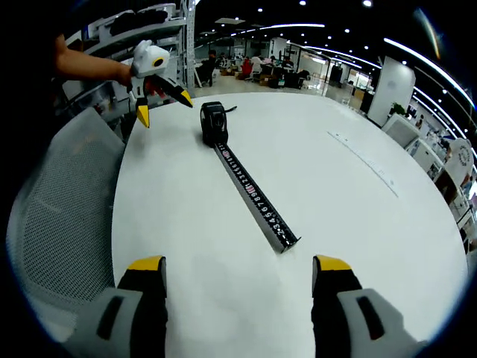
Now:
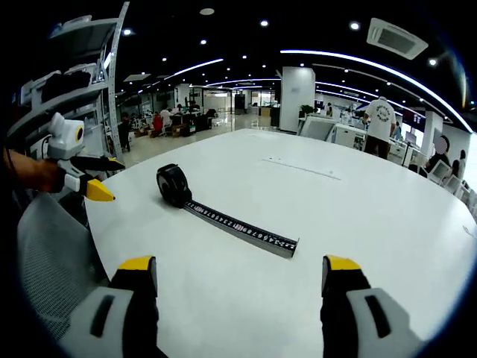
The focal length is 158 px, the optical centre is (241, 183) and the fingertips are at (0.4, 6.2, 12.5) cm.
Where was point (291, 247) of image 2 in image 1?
[287, 241]
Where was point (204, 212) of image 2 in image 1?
[229, 159]
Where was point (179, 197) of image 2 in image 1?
[214, 136]
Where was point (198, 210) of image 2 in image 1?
[225, 155]
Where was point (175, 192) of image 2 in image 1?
[210, 130]
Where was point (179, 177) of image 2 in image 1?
[217, 116]
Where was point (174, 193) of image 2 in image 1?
[209, 130]
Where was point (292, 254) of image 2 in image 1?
[283, 250]
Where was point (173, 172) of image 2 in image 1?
[213, 110]
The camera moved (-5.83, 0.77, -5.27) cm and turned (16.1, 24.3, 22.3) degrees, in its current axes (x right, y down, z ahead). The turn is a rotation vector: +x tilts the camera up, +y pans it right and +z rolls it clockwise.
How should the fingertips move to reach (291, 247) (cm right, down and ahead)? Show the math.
Match in image 1: (287, 241)
Lens distortion: small
Without the rotation = (287, 241) rotated by (-16.1, -24.3, -22.3) degrees = (250, 281)
Shift in x = 250 - 291 = -41 px
Pixels from centre = 250 - 241 = 9 px
Depth = (focal length * move right - pixels from centre * move ahead) / shift = (158 * (-5.83) - 9 * (-5.27)) / (-41) = (-921.14 - (-47.43)) / (-41) = -873.71 / (-41) = 21.3 cm
Right of the camera ≈ 7.5 cm
Down from the camera ≈ 9.4 cm
Offset = (right, down, depth) - fingertips = (7.5, 9.4, 21.3) - (0.4, 6.2, 12.5) = (7.1, 3.2, 8.8) cm
Between the fingers? no
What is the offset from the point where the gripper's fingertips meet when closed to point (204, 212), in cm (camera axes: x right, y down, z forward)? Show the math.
Match in image 1: (229, 159)
Lens distortion: small
Without the rotation = (229, 159) rotated by (-16.1, -24.3, -22.3) degrees = (155, 225)
Shift in x = 155 - 204 = -49 px
Pixels from centre = 155 - 241 = -86 px
Depth = (focal length * move right - pixels from centre * move ahead) / shift = (158 * (-5.83) - (-86) * (-5.27)) / (-49) = (-921.14 - 453.22) / (-49) = -1374.36 / (-49) = 28.0 cm
Right of the camera ≈ -6.7 cm
Down from the camera ≈ 5.2 cm
Offset = (right, down, depth) - fingertips = (-6.7, 5.2, 28.0) - (0.4, 6.2, 12.5) = (-7.1, -1.0, 15.5) cm
Between the fingers? no
